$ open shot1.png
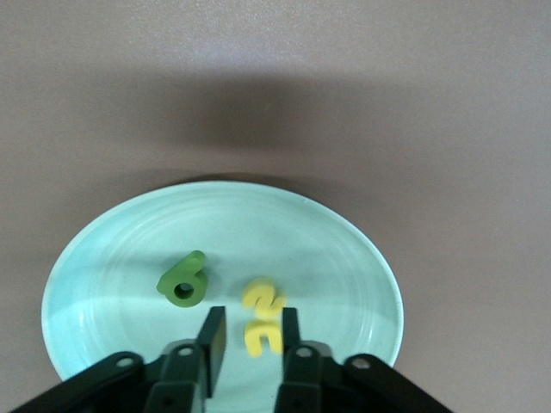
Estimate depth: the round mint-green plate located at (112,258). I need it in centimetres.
about 18.0 cm

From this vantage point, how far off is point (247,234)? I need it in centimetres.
about 18.3 cm

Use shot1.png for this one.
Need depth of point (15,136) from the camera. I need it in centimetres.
about 16.2 cm

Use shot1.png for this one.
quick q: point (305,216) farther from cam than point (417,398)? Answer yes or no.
yes

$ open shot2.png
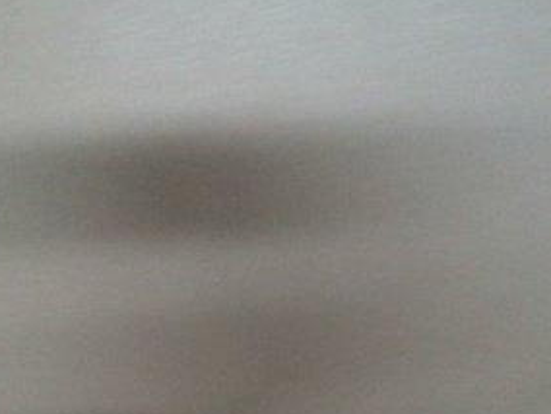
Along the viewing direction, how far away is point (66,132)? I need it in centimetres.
about 20.8 cm

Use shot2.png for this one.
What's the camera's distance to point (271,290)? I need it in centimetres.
about 21.7 cm

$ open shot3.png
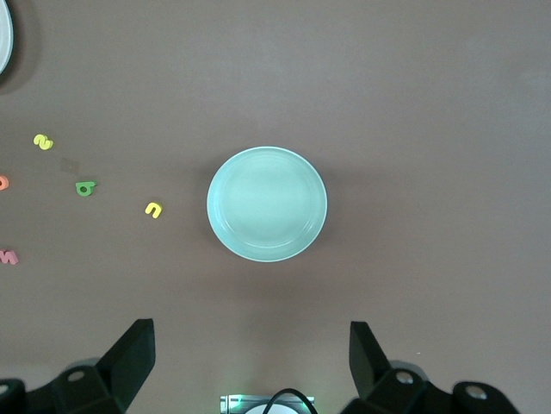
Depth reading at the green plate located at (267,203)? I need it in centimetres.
about 57.2 cm

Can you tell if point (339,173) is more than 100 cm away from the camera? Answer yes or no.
no

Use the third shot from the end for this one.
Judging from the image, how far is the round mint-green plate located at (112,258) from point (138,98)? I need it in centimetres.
about 8.6 cm

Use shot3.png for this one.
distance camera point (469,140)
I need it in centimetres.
about 54.9 cm

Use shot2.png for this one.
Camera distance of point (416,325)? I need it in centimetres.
about 22.0 cm

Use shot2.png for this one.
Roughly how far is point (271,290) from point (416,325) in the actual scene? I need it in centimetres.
about 4.4 cm

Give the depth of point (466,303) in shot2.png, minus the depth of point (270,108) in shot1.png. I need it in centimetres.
5.8 cm

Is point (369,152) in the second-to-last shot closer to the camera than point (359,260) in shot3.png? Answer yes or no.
yes

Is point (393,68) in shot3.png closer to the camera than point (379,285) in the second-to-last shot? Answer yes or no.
no

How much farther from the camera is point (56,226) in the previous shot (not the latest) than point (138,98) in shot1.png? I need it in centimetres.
5.5 cm

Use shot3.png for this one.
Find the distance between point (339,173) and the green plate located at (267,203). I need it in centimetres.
about 13.3 cm

